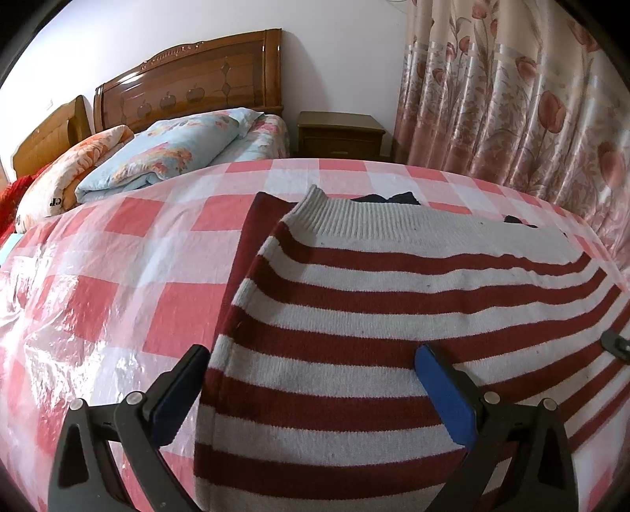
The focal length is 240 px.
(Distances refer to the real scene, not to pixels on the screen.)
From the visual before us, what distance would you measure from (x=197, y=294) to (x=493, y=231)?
25.0cm

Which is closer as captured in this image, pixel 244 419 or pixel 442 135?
pixel 244 419

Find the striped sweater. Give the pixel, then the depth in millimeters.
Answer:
[394,315], 124 millimeters

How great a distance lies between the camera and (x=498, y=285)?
13.0 centimetres

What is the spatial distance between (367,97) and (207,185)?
4.965 feet

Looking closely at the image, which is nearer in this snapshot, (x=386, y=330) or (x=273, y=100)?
(x=386, y=330)

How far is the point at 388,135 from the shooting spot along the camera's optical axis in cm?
139.7

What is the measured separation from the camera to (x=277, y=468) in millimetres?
77

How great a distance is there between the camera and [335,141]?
46.68 inches

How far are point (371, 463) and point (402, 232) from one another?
151 mm

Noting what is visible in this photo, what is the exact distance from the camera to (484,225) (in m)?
0.180

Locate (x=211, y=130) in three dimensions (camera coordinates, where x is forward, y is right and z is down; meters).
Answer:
(0.723, -0.374, -0.528)

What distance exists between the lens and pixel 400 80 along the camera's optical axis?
3.612 ft

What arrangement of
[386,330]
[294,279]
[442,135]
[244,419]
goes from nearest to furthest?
[244,419], [386,330], [294,279], [442,135]

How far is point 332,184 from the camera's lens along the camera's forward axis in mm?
240

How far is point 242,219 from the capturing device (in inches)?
7.88

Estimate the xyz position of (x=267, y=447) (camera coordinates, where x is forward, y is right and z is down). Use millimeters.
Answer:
(82, -19, 73)

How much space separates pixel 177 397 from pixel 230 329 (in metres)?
0.042
